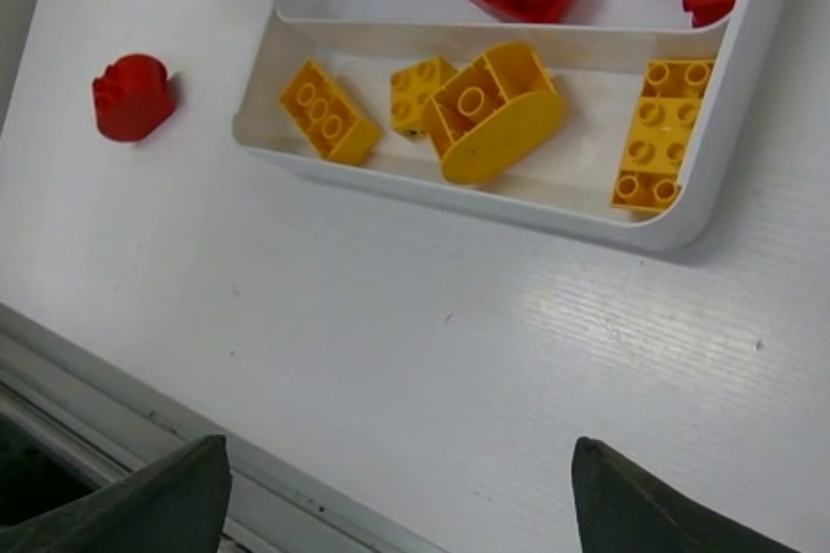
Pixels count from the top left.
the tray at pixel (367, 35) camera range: 15.0 inches
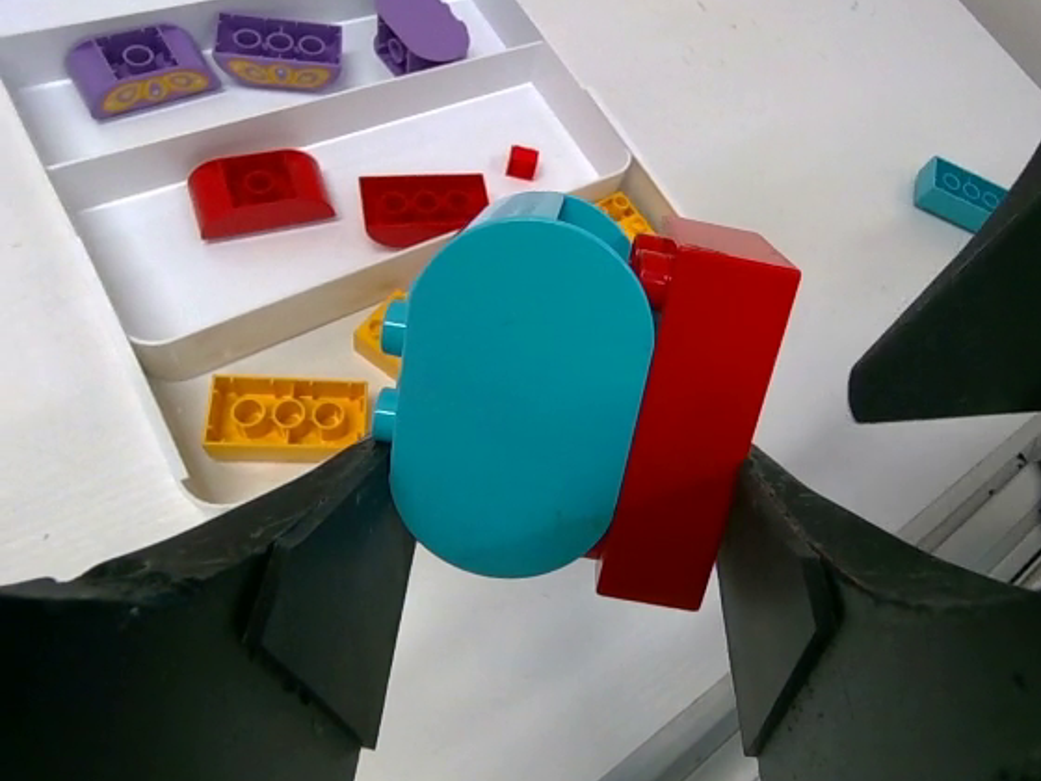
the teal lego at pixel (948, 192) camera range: 19.5 inches
